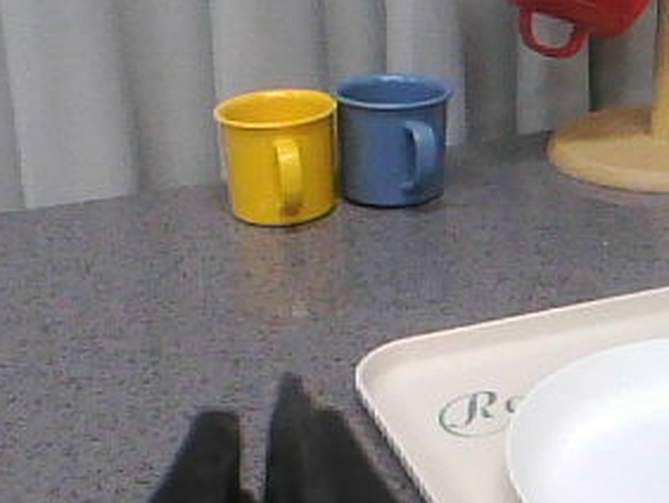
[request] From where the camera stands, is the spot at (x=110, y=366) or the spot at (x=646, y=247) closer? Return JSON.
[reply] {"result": "spot at (x=110, y=366)"}
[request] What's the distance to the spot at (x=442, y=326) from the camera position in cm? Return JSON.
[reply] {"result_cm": 58.4}
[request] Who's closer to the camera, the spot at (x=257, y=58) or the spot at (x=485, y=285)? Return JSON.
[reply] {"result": "spot at (x=485, y=285)"}
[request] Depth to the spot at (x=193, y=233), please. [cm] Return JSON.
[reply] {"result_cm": 72.1}
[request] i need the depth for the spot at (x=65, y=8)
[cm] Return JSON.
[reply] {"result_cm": 74.0}
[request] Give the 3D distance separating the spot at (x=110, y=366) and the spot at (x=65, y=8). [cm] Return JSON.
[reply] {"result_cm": 28.5}
